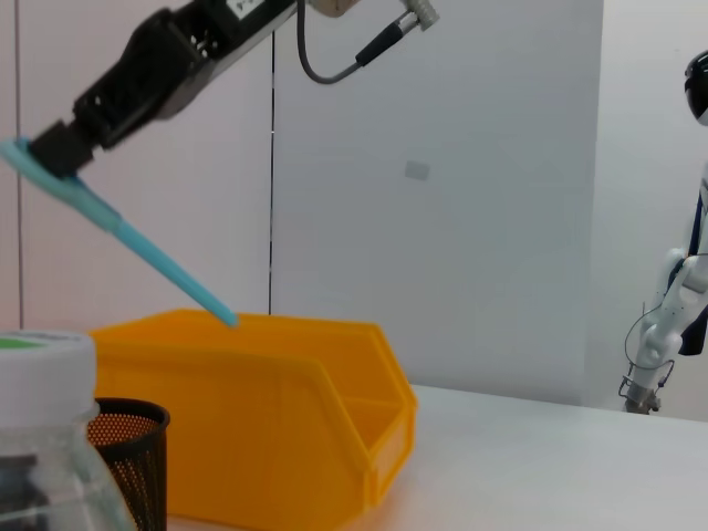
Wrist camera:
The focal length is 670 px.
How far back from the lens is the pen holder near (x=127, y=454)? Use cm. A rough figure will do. Close to 31cm.
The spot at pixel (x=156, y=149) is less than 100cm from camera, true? yes
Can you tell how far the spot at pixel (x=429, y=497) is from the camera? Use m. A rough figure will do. Approximately 0.50m.
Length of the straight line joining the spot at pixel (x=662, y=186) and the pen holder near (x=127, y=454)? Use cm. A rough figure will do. It comes to 226cm.
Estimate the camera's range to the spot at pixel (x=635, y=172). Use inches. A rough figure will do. It's roughly 89in from the lens.
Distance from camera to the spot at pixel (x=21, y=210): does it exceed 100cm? no
